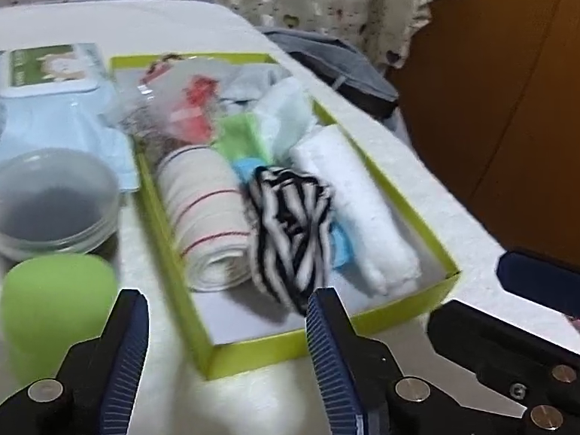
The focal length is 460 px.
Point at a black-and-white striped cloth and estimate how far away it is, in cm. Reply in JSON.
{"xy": [290, 204], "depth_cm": 21.4}
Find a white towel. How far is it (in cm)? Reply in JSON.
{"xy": [386, 262], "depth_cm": 24.0}
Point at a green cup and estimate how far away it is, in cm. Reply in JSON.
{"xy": [56, 299], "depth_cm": 16.0}
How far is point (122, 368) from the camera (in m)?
0.09
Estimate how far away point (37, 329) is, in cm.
15.0
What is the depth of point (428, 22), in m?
1.02
